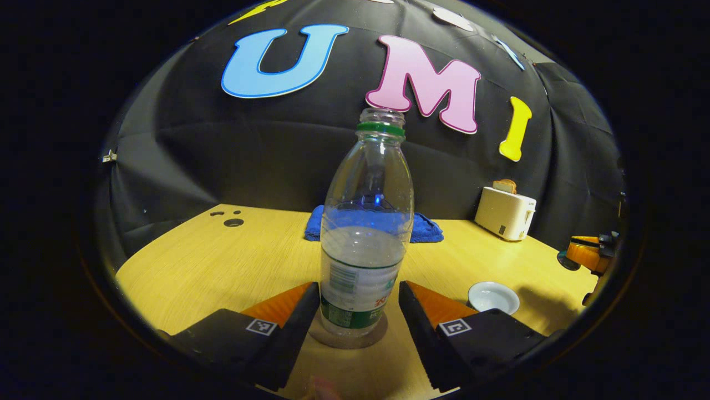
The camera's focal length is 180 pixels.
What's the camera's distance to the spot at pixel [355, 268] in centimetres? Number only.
10.1
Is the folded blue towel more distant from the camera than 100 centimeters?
No
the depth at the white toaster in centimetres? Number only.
41.6
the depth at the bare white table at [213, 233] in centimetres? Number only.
Not found
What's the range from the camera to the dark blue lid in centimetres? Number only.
Dark blue lid not found
